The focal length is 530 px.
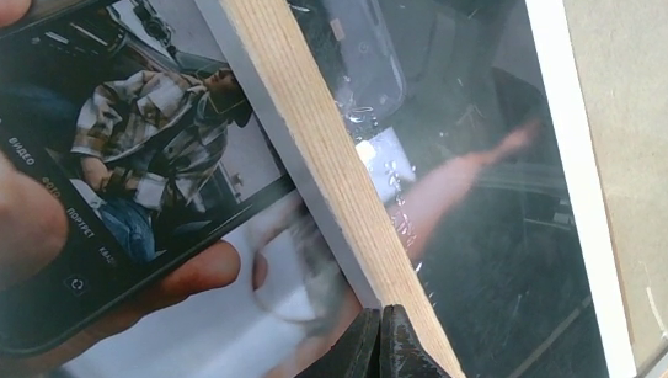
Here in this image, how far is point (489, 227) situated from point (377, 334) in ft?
0.314

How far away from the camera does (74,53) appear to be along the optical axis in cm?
13.8

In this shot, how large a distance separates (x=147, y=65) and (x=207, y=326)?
7.4 centimetres

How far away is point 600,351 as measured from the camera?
0.781 feet

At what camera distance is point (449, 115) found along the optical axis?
18.2cm

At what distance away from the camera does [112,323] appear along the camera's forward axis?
150 mm

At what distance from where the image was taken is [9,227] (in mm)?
138

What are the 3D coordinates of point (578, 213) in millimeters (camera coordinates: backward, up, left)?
(-217, -10, -106)

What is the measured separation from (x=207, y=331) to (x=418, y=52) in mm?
109

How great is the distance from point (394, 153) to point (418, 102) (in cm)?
1.9

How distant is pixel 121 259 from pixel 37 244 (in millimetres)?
19

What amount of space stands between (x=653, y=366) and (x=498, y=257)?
0.149 meters

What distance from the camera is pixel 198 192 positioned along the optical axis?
153 mm

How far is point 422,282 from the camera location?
188 millimetres

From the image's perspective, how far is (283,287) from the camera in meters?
0.167

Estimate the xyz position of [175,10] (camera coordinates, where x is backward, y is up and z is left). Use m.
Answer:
(-0.144, 0.045, 0.039)

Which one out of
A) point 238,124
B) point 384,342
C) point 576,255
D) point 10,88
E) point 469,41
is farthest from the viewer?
point 576,255

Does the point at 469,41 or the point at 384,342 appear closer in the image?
the point at 384,342

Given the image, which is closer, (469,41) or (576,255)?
(469,41)

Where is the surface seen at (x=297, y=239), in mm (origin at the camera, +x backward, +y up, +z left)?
(-167, -16, 11)

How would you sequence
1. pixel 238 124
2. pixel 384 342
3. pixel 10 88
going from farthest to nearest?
pixel 238 124, pixel 10 88, pixel 384 342

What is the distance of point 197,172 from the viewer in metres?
0.152

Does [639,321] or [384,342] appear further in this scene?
[639,321]
